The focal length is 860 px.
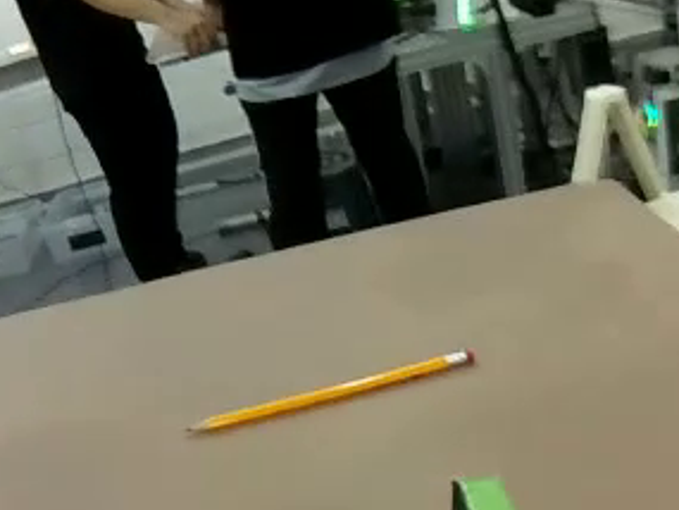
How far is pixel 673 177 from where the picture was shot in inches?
100.88

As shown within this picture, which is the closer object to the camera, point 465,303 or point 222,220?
point 465,303

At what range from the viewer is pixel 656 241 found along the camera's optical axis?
0.637 m

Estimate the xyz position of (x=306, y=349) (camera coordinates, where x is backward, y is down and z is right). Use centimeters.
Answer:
(-59.5, 6.5, -2.2)

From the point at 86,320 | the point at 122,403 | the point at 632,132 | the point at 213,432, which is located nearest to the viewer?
the point at 213,432

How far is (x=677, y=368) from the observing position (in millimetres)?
488

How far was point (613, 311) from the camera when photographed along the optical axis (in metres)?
0.560

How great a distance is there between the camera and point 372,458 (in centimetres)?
47.1

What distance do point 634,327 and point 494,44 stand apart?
1740 millimetres

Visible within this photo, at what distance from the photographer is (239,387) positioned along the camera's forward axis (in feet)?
1.859

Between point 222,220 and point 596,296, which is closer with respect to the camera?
point 596,296

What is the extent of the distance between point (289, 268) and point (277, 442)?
242mm

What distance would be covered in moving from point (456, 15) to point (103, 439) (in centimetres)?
190.3

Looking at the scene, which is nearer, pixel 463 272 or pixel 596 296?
pixel 596 296

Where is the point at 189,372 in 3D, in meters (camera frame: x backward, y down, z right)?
(-0.597, 0.083, -0.105)

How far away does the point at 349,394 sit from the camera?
53.0 cm

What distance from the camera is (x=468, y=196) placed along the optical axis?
256.8 centimetres

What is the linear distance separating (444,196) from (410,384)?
83.00 inches

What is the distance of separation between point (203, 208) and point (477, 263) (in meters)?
3.005

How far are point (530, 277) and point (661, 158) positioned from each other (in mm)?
2089

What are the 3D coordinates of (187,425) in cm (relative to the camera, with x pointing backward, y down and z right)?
(-53.5, 10.8, -9.5)

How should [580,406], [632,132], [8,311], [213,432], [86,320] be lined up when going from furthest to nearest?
1. [8,311]
2. [632,132]
3. [86,320]
4. [213,432]
5. [580,406]

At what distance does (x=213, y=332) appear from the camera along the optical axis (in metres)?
0.644
